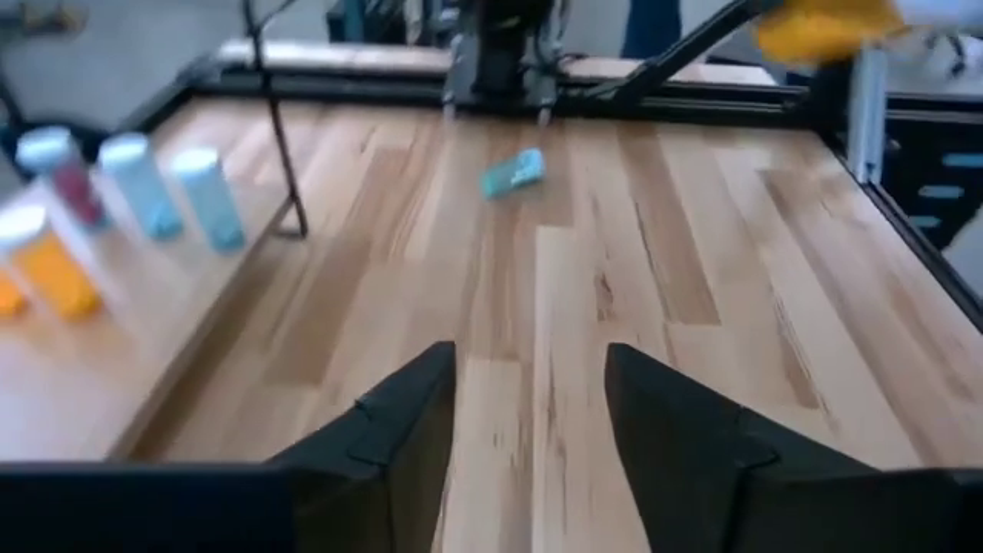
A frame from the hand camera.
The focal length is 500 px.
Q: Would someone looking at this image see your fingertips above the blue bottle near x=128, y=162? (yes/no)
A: no
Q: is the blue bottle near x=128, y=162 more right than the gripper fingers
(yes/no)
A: no
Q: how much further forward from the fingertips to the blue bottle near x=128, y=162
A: 8.1 in
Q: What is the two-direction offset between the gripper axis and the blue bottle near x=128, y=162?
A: 9.1 in to the left and 0.8 in up
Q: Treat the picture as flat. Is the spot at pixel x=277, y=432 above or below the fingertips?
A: below
